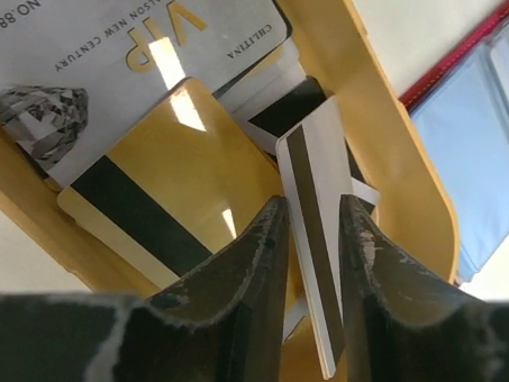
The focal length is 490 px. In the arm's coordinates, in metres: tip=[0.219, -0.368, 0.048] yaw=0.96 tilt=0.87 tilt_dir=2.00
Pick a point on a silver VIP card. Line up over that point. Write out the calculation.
Silver VIP card: pixel (105, 20)
Spot straight below the gripper: (305, 202)
Offset right in the picture: about -0.052 m
Offset up in the picture: about 0.055 m
Picture right, in the arm's axes = (cos(yaw), sin(yaw)) = (cos(0.96), sin(0.96)) = (0.574, 0.819)
Picture up, in the arm's axes = (-sin(yaw), cos(yaw)) = (-0.819, 0.574)
Move = offset right * picture right + offset up * picture up = -0.052 * (0.574, 0.819) + 0.055 * (-0.819, 0.574) = (-0.075, -0.011) m
Goal = tip + move = (0.219, -0.368) + (-0.075, -0.011) = (0.144, -0.379) m
Length of the move = sqrt((-0.075)^2 + (-0.011)^2) = 0.076 m
Lined up before moving (within 0.02 m)? 0.076 >= 0.02, so no
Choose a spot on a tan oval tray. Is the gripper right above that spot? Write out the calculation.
Tan oval tray: pixel (363, 65)
Spot straight below the gripper: (305, 202)
Offset right in the picture: about 0.017 m
Offset up in the picture: about 0.042 m
Picture right, in the arm's axes = (cos(yaw), sin(yaw)) = (cos(0.96), sin(0.96)) = (0.574, 0.819)
Picture up, in the arm's axes = (-sin(yaw), cos(yaw)) = (-0.819, 0.574)
Move = offset right * picture right + offset up * picture up = 0.017 * (0.574, 0.819) + 0.042 * (-0.819, 0.574) = (-0.025, 0.038) m
Goal = tip + move = (0.219, -0.368) + (-0.025, 0.038) = (0.194, -0.330) m
Length of the move = sqrt((-0.025)^2 + 0.038^2) = 0.045 m
Lined up (within 0.02 m)? 0.045 >= 0.02, so no
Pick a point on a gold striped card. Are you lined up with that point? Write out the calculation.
Gold striped card: pixel (161, 178)
Spot straight below the gripper: (305, 202)
Offset right in the picture: about -0.039 m
Offset up in the picture: about 0.008 m
Picture right, in the arm's axes = (cos(yaw), sin(yaw)) = (cos(0.96), sin(0.96)) = (0.574, 0.819)
Picture up, in the arm's axes = (-sin(yaw), cos(yaw)) = (-0.819, 0.574)
Move = offset right * picture right + offset up * picture up = -0.039 * (0.574, 0.819) + 0.008 * (-0.819, 0.574) = (-0.029, -0.027) m
Goal = tip + move = (0.219, -0.368) + (-0.029, -0.027) = (0.190, -0.395) m
Length of the move = sqrt((-0.029)^2 + (-0.027)^2) = 0.040 m
Lined up (within 0.02 m)? 0.040 >= 0.02, so no
